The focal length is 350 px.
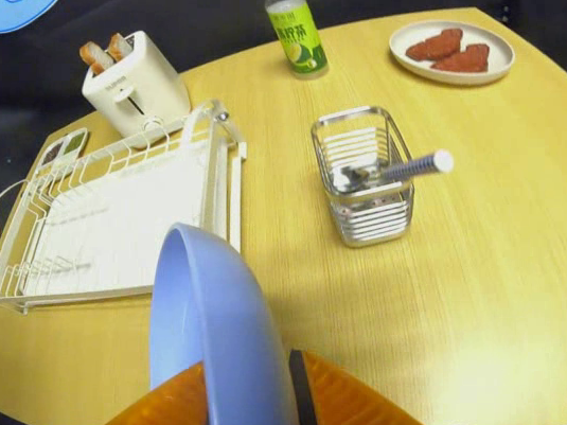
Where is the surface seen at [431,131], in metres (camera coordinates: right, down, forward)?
(0.174, -0.108, 0.371)

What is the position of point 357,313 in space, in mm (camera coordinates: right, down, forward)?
(65, 99, 283)

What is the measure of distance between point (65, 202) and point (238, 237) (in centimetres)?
36.3

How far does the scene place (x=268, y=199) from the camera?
39.2 cm

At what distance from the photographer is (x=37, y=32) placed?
51.9cm

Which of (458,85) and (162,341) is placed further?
(458,85)

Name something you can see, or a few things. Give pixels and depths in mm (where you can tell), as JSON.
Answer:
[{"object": "white toaster", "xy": [135, 86], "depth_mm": 435}, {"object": "light blue plate", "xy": [214, 336]}, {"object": "white wire dish rack", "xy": [109, 224]}, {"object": "wire basket", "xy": [364, 187]}, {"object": "green-labelled bottle", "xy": [296, 28], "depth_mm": 416}, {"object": "spoon", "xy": [405, 167], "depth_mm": 220}]

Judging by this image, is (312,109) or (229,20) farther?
(229,20)

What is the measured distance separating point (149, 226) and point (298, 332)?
239 mm

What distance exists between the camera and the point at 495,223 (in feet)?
0.929

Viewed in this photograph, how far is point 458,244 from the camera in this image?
0.937ft

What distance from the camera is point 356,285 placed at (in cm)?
29.9

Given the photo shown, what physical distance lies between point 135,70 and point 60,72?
413 millimetres

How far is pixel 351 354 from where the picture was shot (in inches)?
10.35

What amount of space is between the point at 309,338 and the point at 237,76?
1.658ft

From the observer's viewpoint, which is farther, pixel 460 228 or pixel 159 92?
pixel 159 92

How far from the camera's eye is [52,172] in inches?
21.22

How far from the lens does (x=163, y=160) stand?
0.475 m
